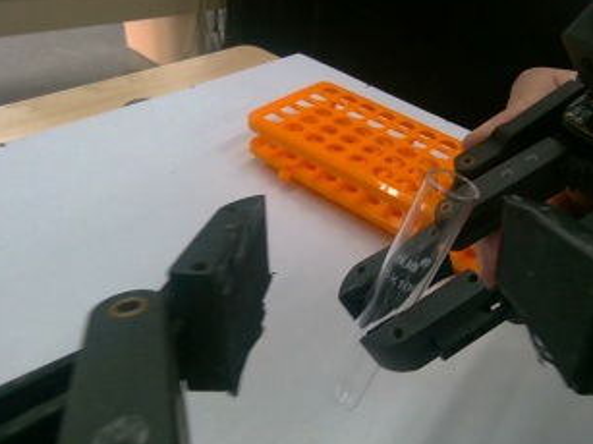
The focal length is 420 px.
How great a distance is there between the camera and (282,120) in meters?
0.373

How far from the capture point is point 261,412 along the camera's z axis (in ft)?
0.757

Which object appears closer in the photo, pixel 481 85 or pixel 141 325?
pixel 141 325

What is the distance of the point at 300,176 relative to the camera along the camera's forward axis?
36.5 cm

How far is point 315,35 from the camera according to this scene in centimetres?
134.5

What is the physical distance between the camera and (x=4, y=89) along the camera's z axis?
1726 mm

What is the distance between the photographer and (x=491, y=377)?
0.840 feet

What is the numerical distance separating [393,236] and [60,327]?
23.9 centimetres

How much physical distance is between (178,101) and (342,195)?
0.236m

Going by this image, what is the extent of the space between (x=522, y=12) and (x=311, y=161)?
83.8 centimetres

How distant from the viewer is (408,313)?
0.398 ft

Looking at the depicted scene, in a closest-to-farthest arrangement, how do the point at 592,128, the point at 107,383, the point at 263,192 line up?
the point at 107,383
the point at 592,128
the point at 263,192

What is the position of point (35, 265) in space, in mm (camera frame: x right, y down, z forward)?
(-169, 28, 292)

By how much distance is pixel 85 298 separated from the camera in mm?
276

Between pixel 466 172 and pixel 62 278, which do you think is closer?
pixel 466 172

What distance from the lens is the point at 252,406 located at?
0.763 ft

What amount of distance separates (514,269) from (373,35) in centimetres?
124.3

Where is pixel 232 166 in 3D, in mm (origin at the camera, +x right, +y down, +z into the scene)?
(-57, -51, 395)

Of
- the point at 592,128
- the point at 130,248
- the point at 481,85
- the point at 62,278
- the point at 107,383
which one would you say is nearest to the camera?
the point at 107,383

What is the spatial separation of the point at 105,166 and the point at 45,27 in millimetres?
1371

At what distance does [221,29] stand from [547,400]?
1.518 meters

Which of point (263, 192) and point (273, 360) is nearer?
point (273, 360)

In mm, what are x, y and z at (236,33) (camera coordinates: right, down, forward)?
(-198, -637, 1439)
